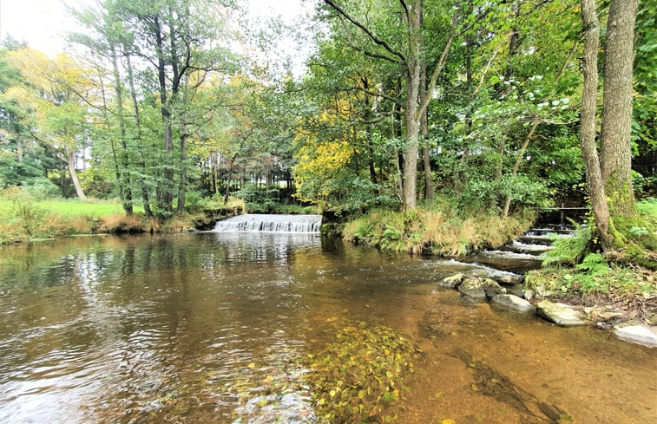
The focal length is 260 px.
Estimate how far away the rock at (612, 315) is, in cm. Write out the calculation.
Edges: (597, 315), (624, 315)
Real size ≈ 33.4 cm
Size in the image = 624 - 597 = 27 px
Depth = focal length × real size / size in the image = 260 × 33.4 / 27 = 321.6 cm
